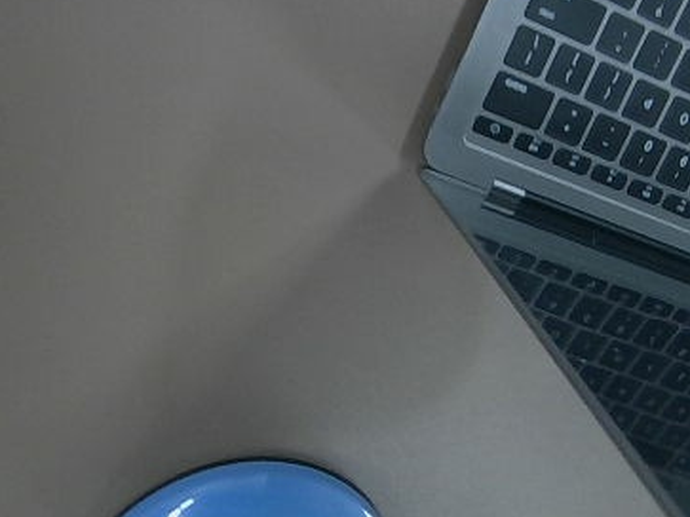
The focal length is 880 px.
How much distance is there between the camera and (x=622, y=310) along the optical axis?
0.285 metres

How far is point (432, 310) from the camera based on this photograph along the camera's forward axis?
368mm

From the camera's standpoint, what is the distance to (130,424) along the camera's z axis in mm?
347

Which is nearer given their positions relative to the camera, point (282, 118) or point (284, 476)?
point (282, 118)

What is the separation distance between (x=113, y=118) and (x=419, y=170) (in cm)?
11.7

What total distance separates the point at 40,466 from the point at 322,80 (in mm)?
182

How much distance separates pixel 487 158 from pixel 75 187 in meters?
0.154

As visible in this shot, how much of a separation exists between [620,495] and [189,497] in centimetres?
20.9

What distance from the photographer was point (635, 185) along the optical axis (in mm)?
362

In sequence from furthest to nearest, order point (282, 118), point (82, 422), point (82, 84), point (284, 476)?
point (284, 476)
point (82, 422)
point (282, 118)
point (82, 84)

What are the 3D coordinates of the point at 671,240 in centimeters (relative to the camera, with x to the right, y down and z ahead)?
(13.9, -0.8, 37.9)

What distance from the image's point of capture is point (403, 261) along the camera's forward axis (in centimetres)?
35.5

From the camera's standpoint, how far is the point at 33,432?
338 millimetres

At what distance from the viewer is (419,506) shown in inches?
15.80

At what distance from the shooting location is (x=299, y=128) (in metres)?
0.323

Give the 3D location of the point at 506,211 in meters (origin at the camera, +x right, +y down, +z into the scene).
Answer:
(0.061, -0.018, 0.336)

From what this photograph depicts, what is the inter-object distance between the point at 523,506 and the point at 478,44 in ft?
0.715

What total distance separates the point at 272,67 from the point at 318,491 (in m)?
0.174

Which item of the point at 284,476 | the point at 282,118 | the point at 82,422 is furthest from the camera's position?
the point at 284,476

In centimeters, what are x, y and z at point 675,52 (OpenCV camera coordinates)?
(13.0, -8.1, 34.5)

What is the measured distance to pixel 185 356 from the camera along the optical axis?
1.127 feet

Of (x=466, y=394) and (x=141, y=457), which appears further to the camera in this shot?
(x=466, y=394)

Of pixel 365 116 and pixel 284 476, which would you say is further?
pixel 284 476
